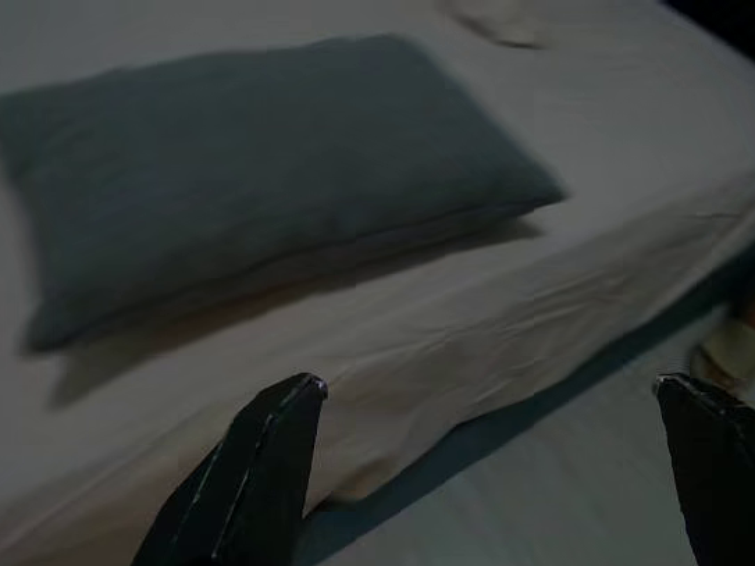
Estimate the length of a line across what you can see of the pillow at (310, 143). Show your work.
Actual size ≈ 38.5 cm
Opposite edges: (29, 222), (473, 99)
Size in the image = √((473 - 29)² + (222 - 99)²) = 461 px
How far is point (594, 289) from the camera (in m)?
0.672
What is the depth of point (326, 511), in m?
0.738
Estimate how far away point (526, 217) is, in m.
0.612
